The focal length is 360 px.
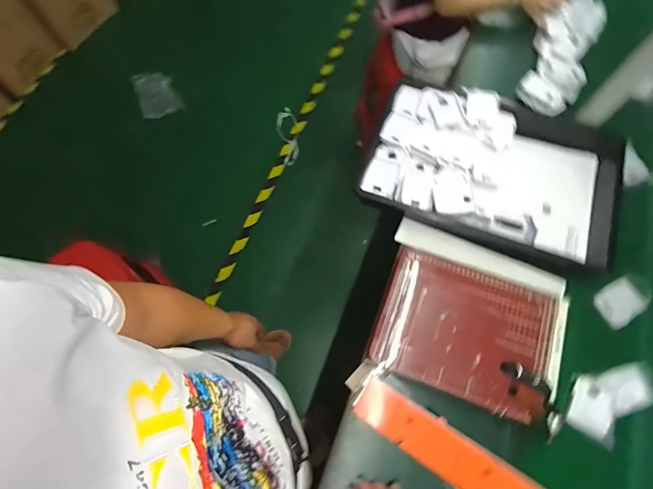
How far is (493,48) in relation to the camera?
116.6 centimetres

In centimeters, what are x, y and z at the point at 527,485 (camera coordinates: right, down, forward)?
(35.7, 43.0, 64.3)

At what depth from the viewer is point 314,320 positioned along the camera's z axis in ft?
5.11

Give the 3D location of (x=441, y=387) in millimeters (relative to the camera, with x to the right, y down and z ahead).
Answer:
(216, 269, 681)

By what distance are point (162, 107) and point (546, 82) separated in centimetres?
185.6

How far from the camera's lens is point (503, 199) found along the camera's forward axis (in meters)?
0.84

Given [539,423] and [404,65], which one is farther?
[404,65]

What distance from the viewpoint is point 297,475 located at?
1.509ft

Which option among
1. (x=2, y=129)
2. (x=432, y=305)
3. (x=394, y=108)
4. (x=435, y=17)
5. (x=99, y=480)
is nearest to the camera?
(x=99, y=480)

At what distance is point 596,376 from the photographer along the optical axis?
727 mm

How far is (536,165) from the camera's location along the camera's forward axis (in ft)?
2.89

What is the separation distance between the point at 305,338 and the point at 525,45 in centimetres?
131.1

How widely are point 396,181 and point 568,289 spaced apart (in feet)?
1.45

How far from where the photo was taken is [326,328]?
1.56m

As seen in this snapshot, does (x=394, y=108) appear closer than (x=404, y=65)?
Yes

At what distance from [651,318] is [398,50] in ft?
3.51

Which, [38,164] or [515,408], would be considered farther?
[38,164]

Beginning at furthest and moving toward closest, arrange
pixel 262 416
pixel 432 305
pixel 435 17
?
pixel 435 17 → pixel 432 305 → pixel 262 416

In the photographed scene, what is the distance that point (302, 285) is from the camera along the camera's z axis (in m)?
1.59

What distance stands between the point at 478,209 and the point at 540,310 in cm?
25.1

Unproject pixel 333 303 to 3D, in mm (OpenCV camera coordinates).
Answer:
(32, 257, 1583)

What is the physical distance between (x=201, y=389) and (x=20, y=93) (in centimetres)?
229.7

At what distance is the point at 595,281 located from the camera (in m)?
0.78
